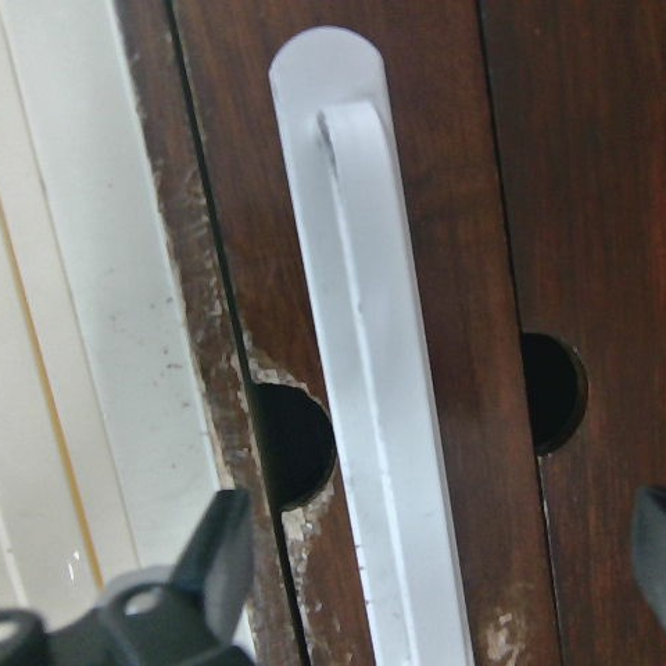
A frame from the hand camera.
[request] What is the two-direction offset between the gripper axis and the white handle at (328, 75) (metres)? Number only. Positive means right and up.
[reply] -0.029, +0.101
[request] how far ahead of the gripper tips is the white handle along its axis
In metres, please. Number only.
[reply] 0.029
